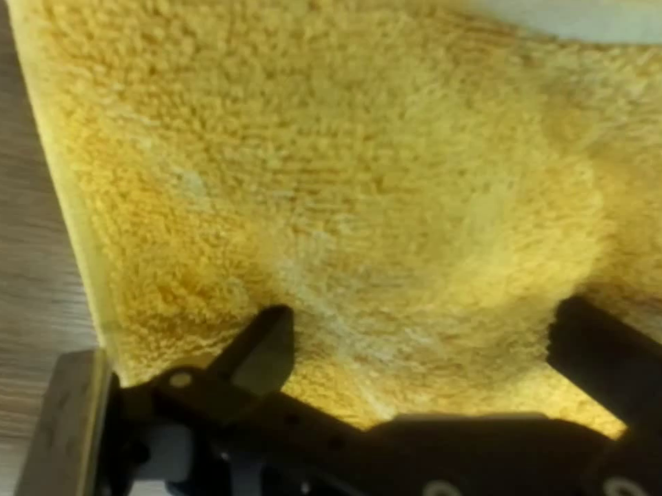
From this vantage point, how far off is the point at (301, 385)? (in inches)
about 6 inches
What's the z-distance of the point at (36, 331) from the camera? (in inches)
about 6 inches
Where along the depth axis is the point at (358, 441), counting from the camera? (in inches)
about 3 inches
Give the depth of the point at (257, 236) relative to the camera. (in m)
about 0.13 metres
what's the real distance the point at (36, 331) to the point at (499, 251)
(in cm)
about 13 centimetres
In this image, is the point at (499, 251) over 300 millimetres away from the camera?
no
